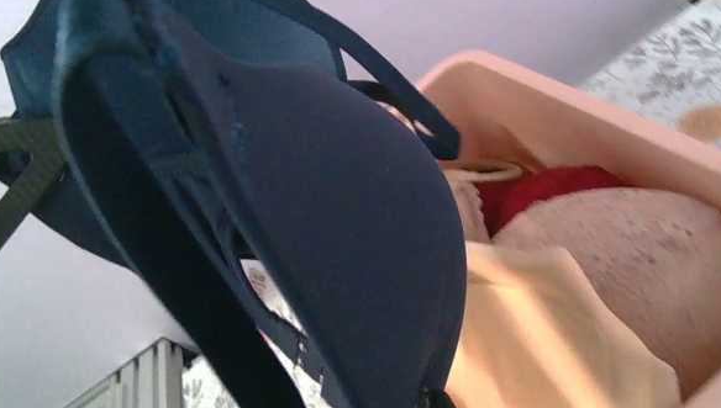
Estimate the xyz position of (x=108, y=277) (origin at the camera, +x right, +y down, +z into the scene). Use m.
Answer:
(-0.262, 0.078, 0.562)

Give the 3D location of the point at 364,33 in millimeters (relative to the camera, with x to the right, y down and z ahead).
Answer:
(5, -152, 484)

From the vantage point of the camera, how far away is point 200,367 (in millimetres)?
574

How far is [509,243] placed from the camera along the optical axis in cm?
28.2

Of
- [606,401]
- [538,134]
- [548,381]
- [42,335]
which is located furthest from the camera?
[42,335]

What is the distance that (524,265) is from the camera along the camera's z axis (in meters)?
0.226

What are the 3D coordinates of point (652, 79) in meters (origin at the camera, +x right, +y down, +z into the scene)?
(0.264, -0.113, 0.469)

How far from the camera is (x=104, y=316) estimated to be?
594 mm

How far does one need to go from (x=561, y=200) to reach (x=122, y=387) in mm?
559

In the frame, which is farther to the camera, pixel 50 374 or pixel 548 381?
pixel 50 374

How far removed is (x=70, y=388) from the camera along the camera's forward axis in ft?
2.119

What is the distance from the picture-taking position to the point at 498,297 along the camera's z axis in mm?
248

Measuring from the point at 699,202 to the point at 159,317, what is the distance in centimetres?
56.0

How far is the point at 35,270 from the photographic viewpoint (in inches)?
20.92

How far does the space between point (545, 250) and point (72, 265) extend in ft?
1.601

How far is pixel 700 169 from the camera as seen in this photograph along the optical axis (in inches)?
9.43

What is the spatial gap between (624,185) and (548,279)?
111 millimetres

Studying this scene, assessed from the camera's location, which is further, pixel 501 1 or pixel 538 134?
pixel 501 1

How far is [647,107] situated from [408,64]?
0.219 metres

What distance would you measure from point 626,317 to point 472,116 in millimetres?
223

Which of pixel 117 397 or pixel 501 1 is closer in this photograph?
pixel 501 1

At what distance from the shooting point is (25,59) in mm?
193

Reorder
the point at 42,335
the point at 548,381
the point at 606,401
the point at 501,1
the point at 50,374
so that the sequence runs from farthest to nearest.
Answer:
1. the point at 50,374
2. the point at 42,335
3. the point at 501,1
4. the point at 548,381
5. the point at 606,401
